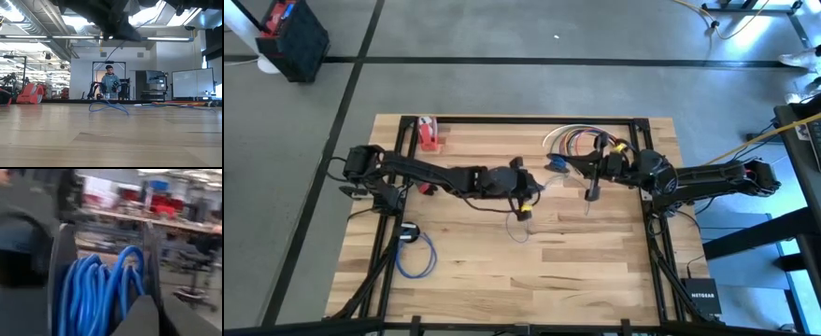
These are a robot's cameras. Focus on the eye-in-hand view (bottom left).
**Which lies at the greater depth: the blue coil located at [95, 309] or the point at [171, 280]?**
The point at [171, 280]

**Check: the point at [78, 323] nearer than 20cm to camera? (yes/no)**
Yes

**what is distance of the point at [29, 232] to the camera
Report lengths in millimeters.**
257mm

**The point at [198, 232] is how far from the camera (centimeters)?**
472.5cm

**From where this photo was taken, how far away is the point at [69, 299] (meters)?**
0.121m

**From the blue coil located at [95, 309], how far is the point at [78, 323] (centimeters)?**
0.7cm

